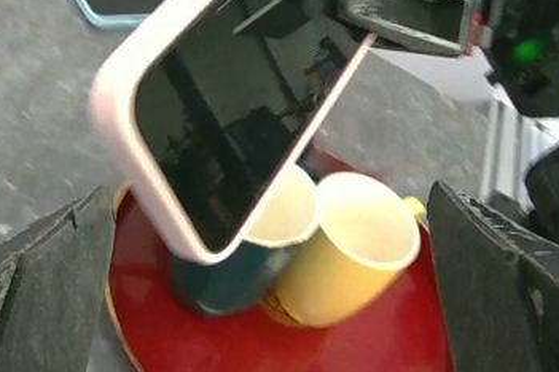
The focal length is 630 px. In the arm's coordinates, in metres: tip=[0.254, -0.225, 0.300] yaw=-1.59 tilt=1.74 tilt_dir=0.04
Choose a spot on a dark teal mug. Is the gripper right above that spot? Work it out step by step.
Dark teal mug: at (214, 283)
Going straight down, the gripper lands: below the picture
Offset right in the picture ≈ 0.035 m
Offset up in the picture ≈ 0.140 m
Picture right, in the arm's axes = (cos(yaw), sin(yaw)) = (cos(-1.59), sin(-1.59)) = (-0.019, -1.000)
Picture up, in the arm's axes = (-sin(yaw), cos(yaw)) = (1.000, -0.019)
Move = offset right · picture right + offset up · picture up = 0.035 · (-0.019, -1.000) + 0.140 · (1.000, -0.019) = (0.139, -0.038) m
Target = tip + move = (0.254, -0.225) + (0.139, -0.038) = (0.393, -0.263) m
Distance to move = √(0.139² + (-0.038)²) = 0.144 m
Lined up (within 0.02 m)? 0.144 ≥ 0.02, so no
